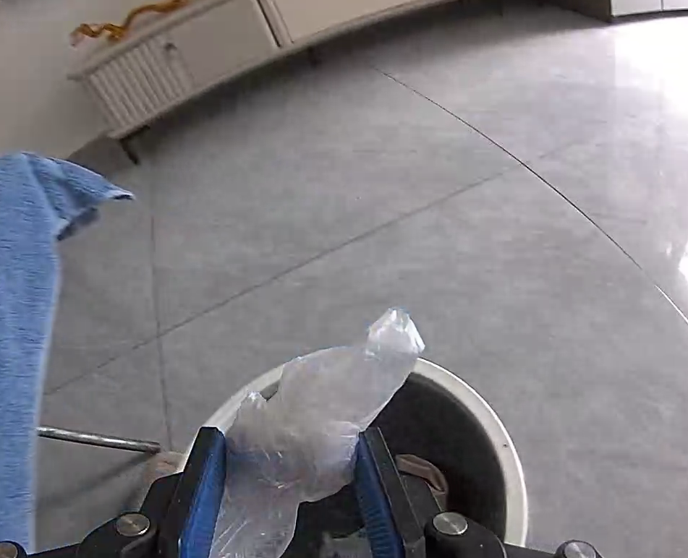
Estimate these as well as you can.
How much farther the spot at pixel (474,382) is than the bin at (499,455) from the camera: 316 millimetres.
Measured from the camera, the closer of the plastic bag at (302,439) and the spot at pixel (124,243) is the plastic bag at (302,439).
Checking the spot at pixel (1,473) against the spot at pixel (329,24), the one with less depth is the spot at pixel (1,473).
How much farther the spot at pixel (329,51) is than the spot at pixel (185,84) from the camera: 241 millimetres.
